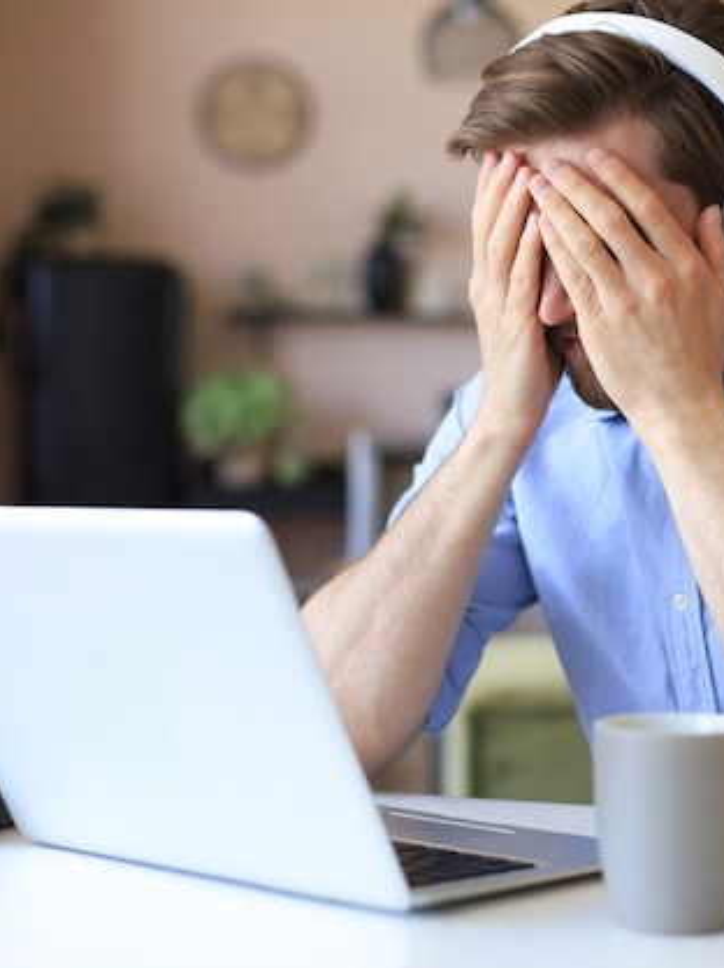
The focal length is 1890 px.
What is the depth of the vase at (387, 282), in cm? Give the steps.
Edge pixels: (384, 239), (384, 316)
True size ≈ 27.7 cm
Apparent size = 316 - 239 = 77 px
Distance = focal length × true size / apparent size = 1890 × 27.7 / 77 = 679.9 cm
